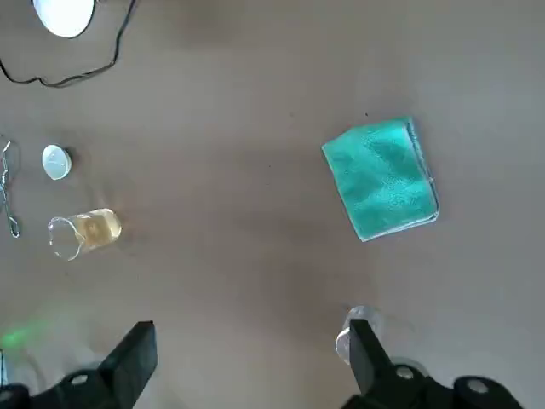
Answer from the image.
[request] Is the green cloth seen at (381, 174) right of the gripper or left of it?
[reply] Right
[request] Using the camera on my hand, how far up or down is the green cloth from where I point?
[reply] Up by 6.4 cm
[request] After a 60 cm push forward along its pointing axis, is the end effector still shy of the green cloth? (Y/N)
[reply] N
